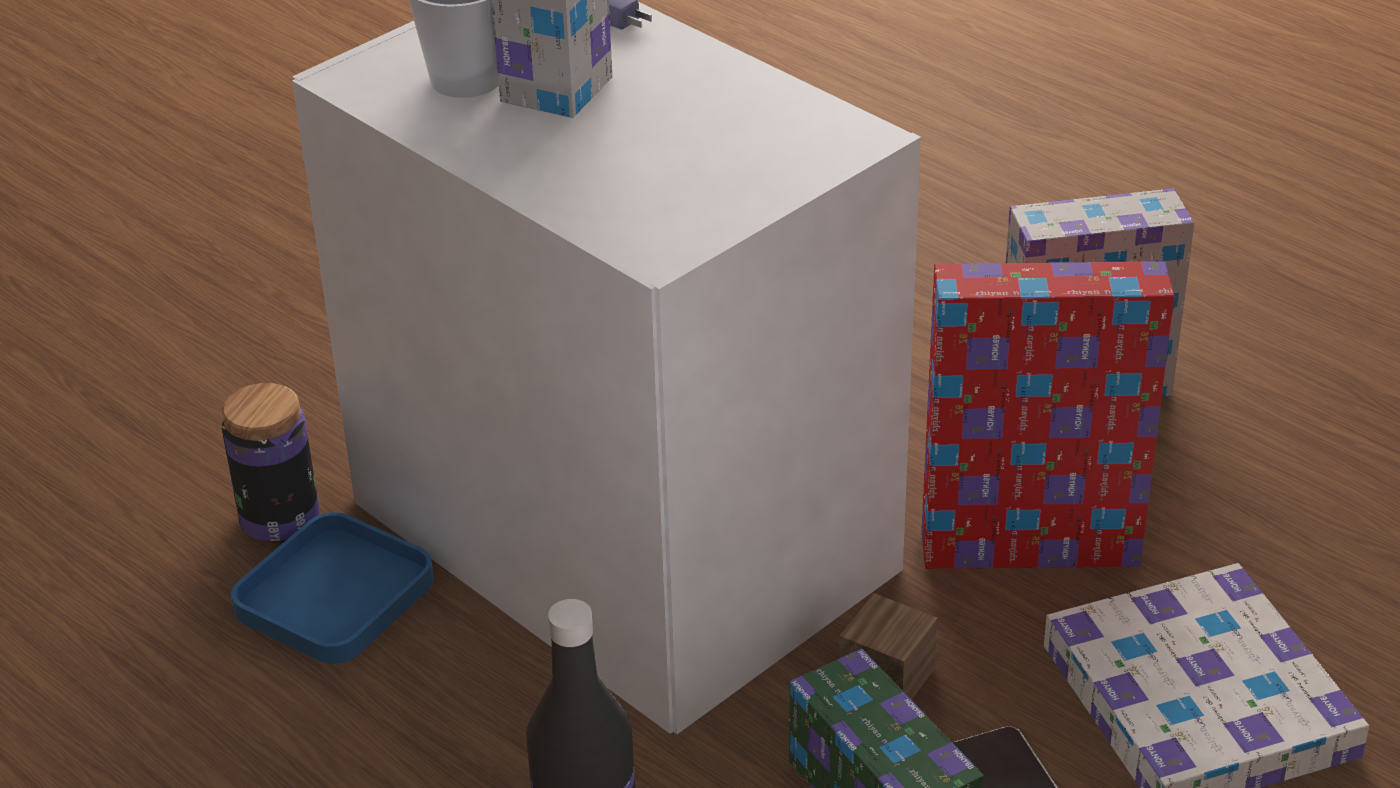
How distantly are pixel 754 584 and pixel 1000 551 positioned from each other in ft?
0.882

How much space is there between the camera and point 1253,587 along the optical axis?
2001mm

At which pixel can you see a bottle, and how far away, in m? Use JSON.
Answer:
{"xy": [578, 714], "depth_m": 1.642}

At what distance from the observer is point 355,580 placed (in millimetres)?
2085

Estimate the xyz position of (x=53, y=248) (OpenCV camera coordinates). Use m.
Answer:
(-0.693, -0.156, 2.516)

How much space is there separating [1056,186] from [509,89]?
897 mm

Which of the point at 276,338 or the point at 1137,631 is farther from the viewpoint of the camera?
the point at 276,338

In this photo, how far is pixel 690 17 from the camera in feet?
9.466

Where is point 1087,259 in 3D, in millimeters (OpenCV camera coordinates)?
(356, -123, 2155)

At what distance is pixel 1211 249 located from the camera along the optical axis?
2467mm

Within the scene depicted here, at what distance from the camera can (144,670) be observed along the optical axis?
200.6 centimetres

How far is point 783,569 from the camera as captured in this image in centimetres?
194.0

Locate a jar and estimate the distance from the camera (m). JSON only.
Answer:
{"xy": [269, 461], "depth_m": 2.069}

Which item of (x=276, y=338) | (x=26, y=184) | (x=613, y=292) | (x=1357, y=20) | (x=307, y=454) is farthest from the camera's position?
(x=1357, y=20)

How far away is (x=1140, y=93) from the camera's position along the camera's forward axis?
2720mm

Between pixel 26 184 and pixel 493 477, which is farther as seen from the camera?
pixel 26 184

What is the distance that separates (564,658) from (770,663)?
0.405 meters

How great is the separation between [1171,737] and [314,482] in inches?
31.33

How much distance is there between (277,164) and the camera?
2639 millimetres
